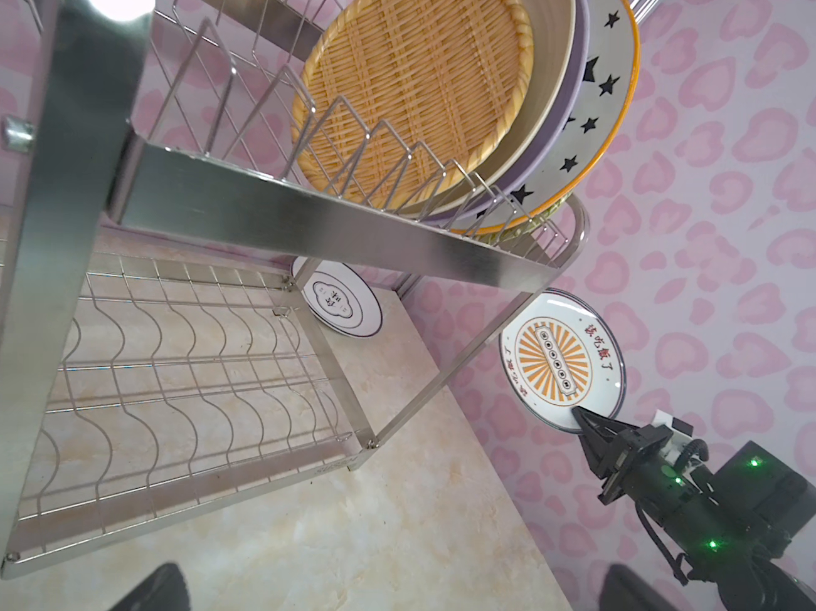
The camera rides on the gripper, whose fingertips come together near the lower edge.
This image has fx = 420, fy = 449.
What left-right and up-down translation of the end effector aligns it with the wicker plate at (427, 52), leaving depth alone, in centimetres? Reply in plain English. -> 3.3 cm to the right and 13.1 cm up to line up with the wicker plate at (427, 52).
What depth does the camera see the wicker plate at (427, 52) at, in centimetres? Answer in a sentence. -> The wicker plate at (427, 52) sits about 30.6 cm away.
